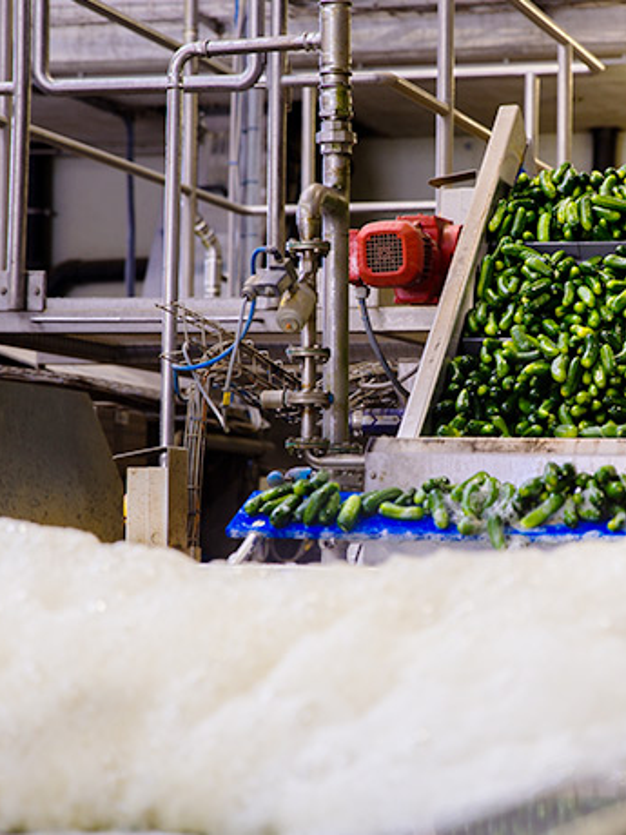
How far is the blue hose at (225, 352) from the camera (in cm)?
396.6
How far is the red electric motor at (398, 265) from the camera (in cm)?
459.0
